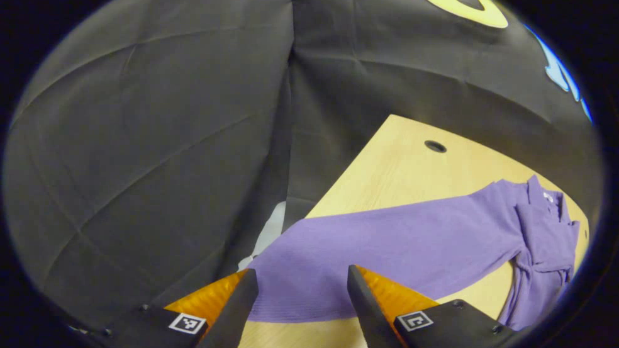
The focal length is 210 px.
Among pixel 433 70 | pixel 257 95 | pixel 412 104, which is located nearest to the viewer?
pixel 433 70

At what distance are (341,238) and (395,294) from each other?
0.121 m

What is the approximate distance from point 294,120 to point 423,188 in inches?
29.44

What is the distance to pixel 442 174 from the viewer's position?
0.320 meters

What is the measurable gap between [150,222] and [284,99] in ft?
2.465

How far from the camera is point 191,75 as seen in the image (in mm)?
457

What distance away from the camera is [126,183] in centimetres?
36.1

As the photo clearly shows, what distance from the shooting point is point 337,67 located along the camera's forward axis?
2.170 ft

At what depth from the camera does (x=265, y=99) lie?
0.733 m

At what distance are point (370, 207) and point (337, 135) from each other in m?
0.628

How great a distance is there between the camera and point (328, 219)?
239 mm

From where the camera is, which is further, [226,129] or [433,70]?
[226,129]

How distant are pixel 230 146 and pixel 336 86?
476 millimetres

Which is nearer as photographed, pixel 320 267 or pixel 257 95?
pixel 320 267

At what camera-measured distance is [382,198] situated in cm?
27.4

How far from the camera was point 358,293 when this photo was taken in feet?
0.359

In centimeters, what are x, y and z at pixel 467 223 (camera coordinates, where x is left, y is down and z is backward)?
(-22.5, 7.5, -21.2)

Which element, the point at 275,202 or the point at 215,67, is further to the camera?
the point at 275,202

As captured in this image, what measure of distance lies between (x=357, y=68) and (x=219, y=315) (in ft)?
2.577

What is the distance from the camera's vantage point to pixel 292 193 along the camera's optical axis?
1.175m

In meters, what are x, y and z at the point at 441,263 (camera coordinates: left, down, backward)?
(-0.151, 0.111, -0.168)

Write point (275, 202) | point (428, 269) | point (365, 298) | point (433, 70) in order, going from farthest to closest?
point (275, 202), point (433, 70), point (428, 269), point (365, 298)

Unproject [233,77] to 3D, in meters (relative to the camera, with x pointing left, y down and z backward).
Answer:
(0.252, -0.375, -0.574)
